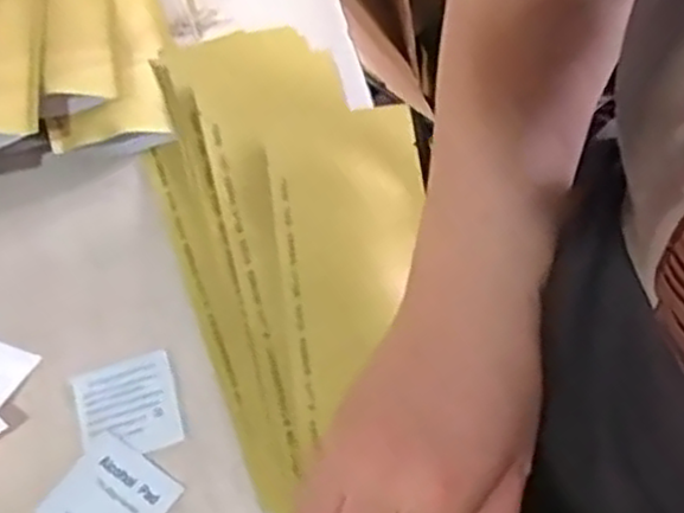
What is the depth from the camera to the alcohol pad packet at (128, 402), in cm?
39.9
